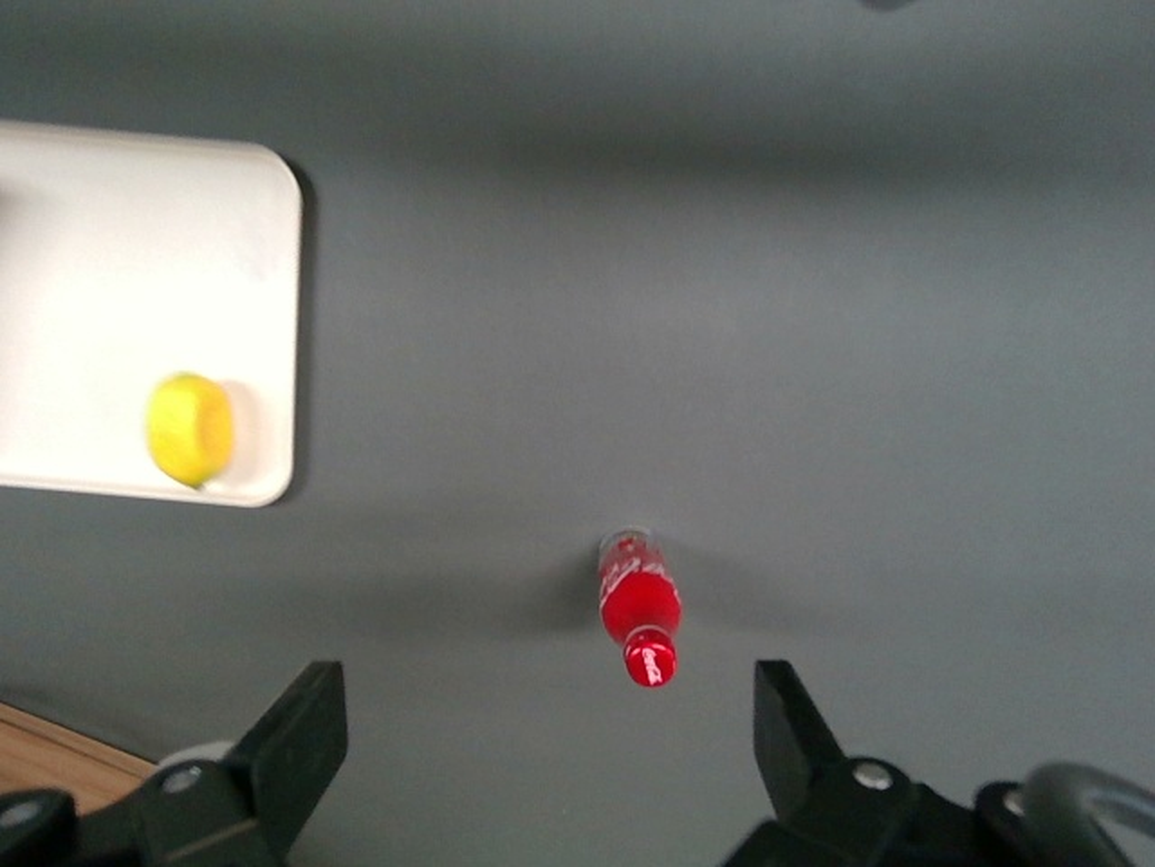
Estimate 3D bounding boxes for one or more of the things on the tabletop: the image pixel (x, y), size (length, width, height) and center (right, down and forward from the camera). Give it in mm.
red soda bottle: [639, 605], [43, 37, 190], [36, 97, 444] mm

